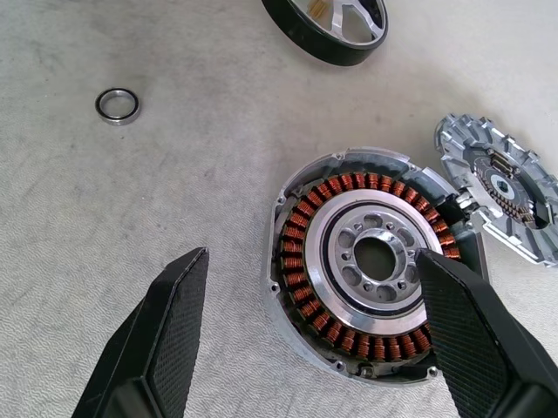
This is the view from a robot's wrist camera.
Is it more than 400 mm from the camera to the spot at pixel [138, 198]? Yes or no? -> No.
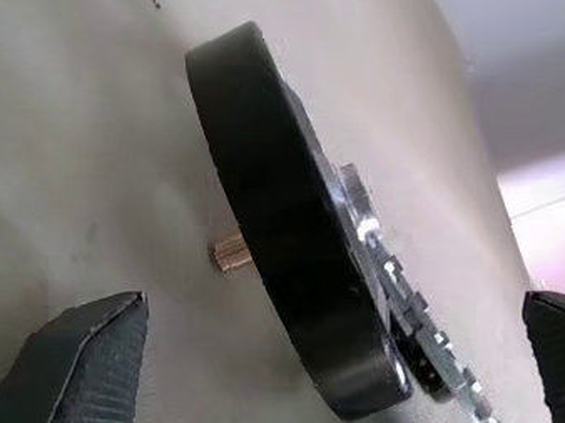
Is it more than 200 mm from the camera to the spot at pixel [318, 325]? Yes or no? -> No.
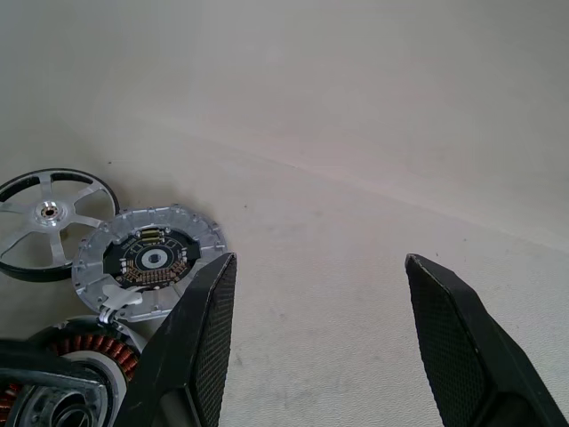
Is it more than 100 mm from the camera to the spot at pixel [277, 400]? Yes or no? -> Yes.
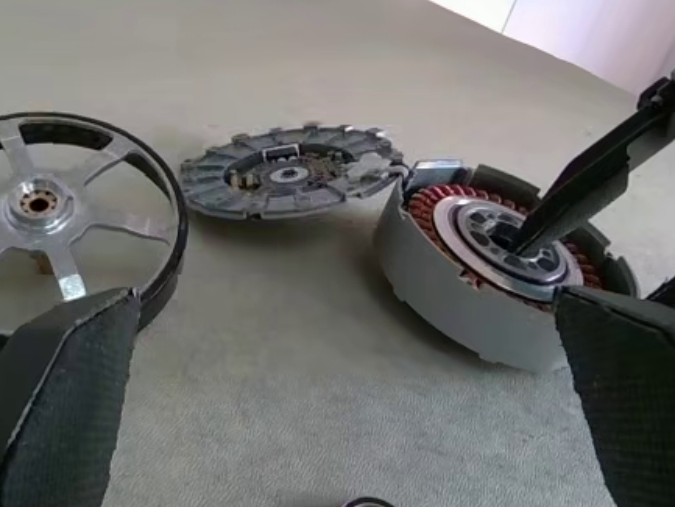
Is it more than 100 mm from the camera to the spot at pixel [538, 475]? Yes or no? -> Yes.
